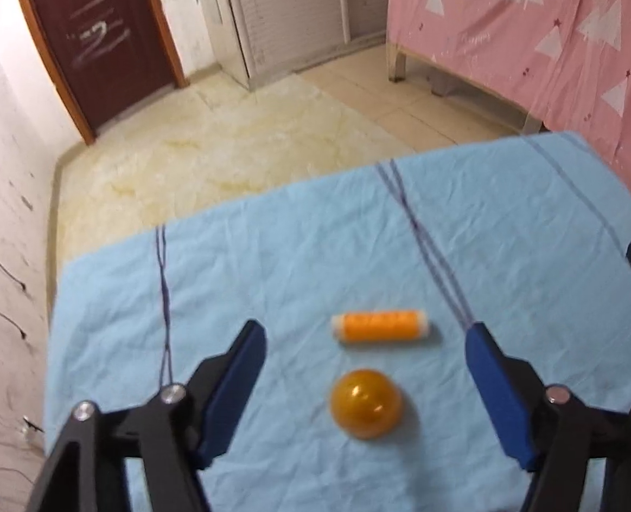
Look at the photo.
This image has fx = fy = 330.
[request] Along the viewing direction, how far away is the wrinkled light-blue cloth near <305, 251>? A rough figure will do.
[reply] Its depth is about 10 in.
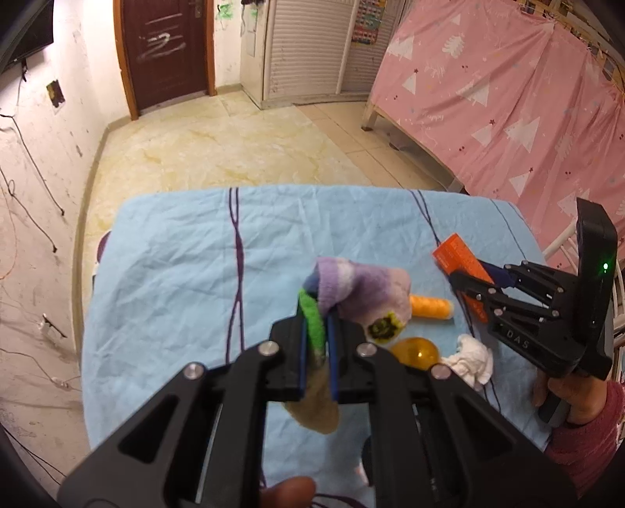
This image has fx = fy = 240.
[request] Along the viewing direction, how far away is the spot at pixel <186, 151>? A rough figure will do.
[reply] Its depth is about 55 in.
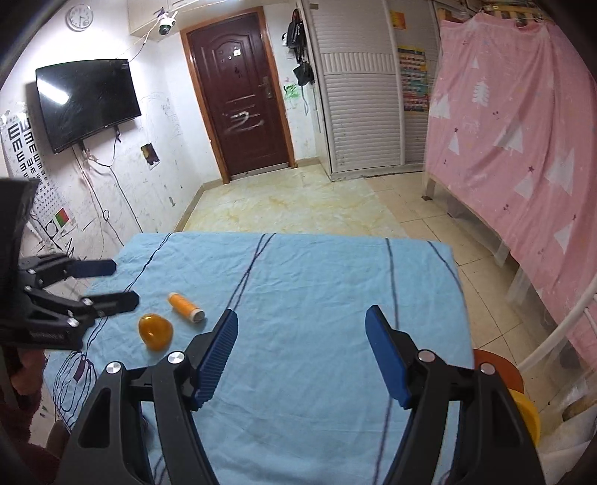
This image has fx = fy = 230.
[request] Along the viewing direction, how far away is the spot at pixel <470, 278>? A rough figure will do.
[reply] Its depth is about 41 in.
